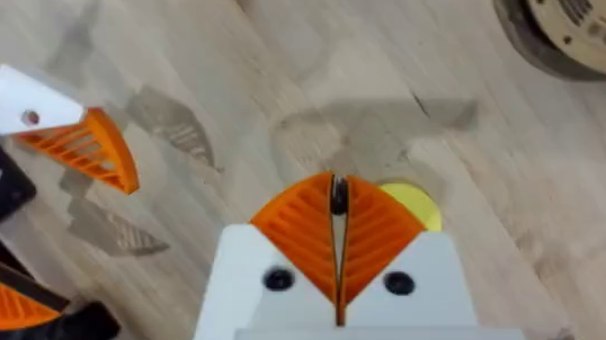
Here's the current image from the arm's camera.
Operator: What distance is the surface at (532, 91) from the camera at?
a: 622mm b: 417mm
Robot: b
Operator: Please tell me the depth of the surface at (517, 186) as seen from the camera.
a: 429mm b: 1676mm c: 217mm d: 848mm
Robot: a
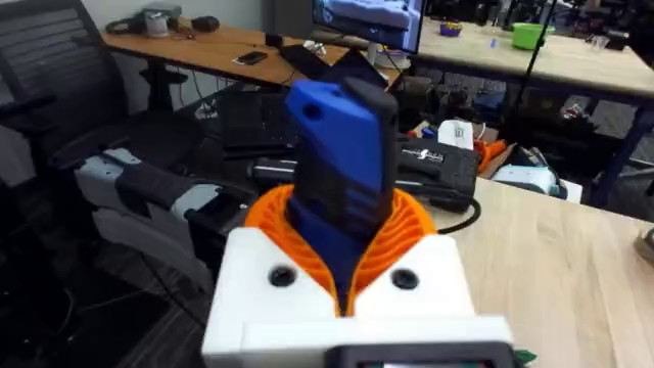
Operator: What distance is the surface at (479, 283) from the camera at?
a: 203mm b: 612mm c: 423mm d: 293mm
Robot: b
Operator: Please tell me the depth of the surface at (607, 321) as seen from the camera.
a: 883mm b: 576mm
Robot: b
